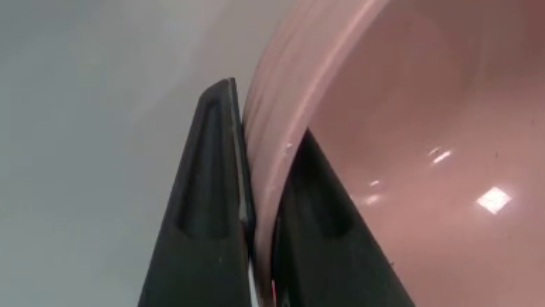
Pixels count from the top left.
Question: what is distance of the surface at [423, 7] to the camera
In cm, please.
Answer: 13.3 centimeters.

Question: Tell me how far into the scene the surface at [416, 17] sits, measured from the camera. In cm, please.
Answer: 13.5 centimeters.

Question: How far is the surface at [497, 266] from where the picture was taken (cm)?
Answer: 16.6 centimeters.

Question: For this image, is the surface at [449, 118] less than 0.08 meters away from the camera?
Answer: No.

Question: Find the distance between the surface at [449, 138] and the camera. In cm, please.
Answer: 16.4 centimeters.

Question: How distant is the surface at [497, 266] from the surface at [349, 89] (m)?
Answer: 0.080 meters.

